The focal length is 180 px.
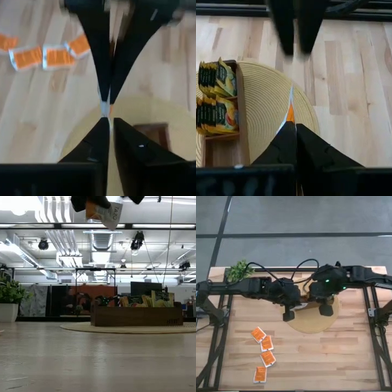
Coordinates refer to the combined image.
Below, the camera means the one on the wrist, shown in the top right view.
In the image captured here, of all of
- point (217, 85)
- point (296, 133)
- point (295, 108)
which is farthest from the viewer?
point (295, 108)

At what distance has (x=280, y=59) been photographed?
0.46 m

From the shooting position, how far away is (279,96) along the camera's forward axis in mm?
413

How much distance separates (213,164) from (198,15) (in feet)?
1.43

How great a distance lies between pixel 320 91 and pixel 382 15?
0.31 m

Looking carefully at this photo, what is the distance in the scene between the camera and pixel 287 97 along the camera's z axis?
412mm

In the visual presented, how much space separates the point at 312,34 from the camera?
8.1cm

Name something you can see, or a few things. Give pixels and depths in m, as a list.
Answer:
- wooden tea box (222, 147): 0.348 m

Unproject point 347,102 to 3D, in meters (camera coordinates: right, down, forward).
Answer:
(0.124, 0.010, 0.420)

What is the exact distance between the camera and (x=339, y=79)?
0.44 metres

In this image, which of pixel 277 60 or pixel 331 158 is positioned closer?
pixel 331 158

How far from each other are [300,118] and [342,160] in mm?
330

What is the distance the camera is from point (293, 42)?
8.1cm

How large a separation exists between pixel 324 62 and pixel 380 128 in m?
0.20

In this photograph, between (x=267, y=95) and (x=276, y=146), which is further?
(x=267, y=95)

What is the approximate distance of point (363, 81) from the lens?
0.45 metres

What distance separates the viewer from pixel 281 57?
462mm

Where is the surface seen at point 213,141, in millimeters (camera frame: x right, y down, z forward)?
(-158, 85, 335)
